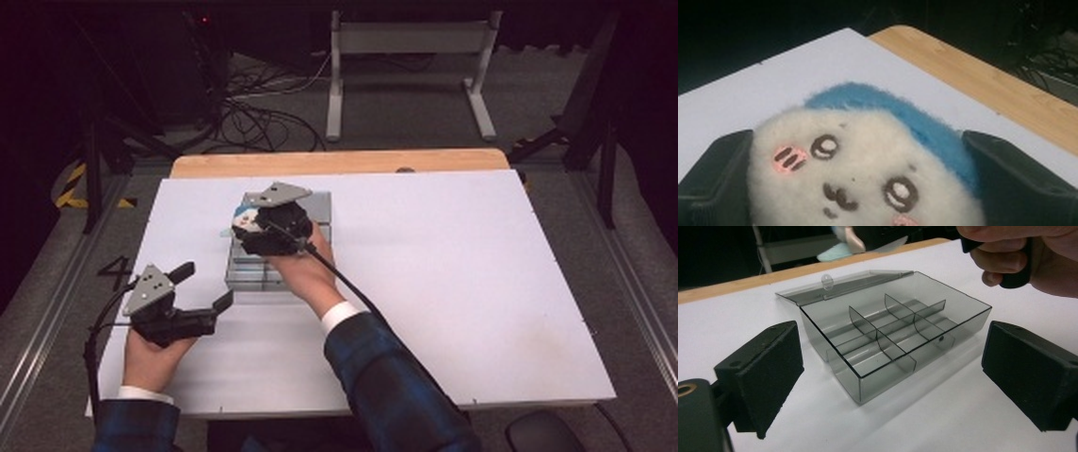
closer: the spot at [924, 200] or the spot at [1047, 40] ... the spot at [924, 200]
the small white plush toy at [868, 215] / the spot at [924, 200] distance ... 0.01 m
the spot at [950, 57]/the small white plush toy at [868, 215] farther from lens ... the spot at [950, 57]
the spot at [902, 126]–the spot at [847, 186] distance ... 0.02 m
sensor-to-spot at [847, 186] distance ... 0.07 m
